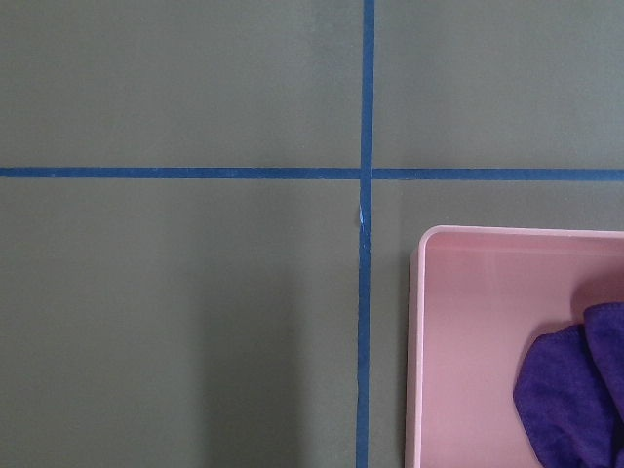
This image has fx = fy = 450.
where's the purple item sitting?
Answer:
The purple item is inside the pink container.
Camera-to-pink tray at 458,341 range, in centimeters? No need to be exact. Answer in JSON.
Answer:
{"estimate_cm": 38}
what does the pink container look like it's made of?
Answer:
It looks like smooth molded plastic.
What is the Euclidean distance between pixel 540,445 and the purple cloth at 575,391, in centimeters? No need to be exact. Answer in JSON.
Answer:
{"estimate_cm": 5}
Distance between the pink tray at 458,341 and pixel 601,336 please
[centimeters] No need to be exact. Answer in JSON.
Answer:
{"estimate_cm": 10}
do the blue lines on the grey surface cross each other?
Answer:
Yes, they cross.
